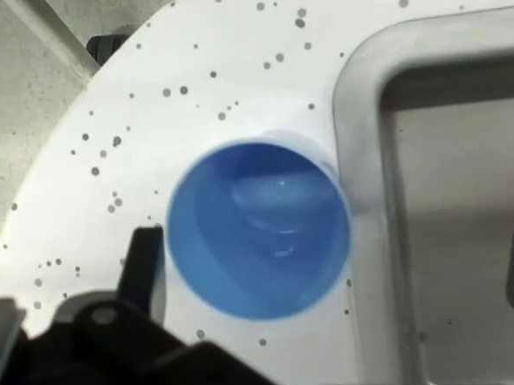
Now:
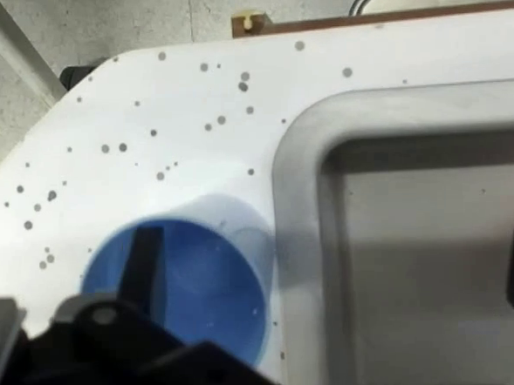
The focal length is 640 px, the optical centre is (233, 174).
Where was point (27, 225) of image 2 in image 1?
[94, 171]
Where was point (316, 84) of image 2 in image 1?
[373, 16]
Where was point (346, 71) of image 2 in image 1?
[403, 1]
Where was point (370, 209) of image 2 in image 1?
[423, 144]
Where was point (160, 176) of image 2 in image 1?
[221, 116]
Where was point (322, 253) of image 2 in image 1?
[383, 185]
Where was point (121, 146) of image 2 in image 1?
[182, 89]
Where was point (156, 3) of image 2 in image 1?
out of view
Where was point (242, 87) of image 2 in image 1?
[299, 23]
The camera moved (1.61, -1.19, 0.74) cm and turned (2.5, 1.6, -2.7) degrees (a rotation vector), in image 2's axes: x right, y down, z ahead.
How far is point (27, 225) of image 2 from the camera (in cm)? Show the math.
In image 1: (94, 171)
Lens distortion: small
Without the rotation = (94, 171) rotated by (-2.5, -1.6, 2.7) degrees = (75, 192)
Parallax in x = 75 - 27 = 48 px
Pixels from centre = 75 - 233 = -158 px
Depth = (focal length * move right - pixels from centre * move ahead) / parallax = (640 * 1.61 - (-158) * 0.74) / 48 = (1030.4 - (-116.92)) / 48 = 1147.32 / 48 = 23.9 cm
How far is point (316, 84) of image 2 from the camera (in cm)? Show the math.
In image 1: (373, 16)
Lens distortion: small
Without the rotation = (373, 16) rotated by (-2.5, -1.6, 2.7) degrees = (360, 52)
Parallax in x = 360 - 316 = 44 px
Pixels from centre = 360 - 233 = 127 px
Depth = (focal length * move right - pixels from centre * move ahead) / parallax = (640 * 1.61 - 127 * 0.74) / 44 = (1030.4 - 93.98) / 44 = 936.42 / 44 = 21.3 cm
